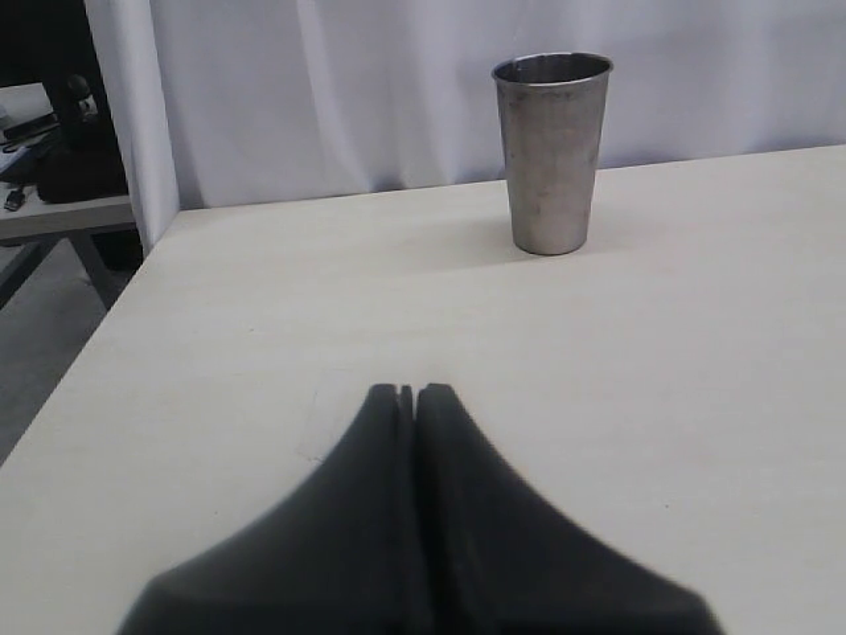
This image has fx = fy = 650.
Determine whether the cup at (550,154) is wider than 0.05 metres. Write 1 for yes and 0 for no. 1
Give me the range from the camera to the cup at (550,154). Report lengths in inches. 19.0 inches
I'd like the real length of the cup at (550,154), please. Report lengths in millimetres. 159 millimetres
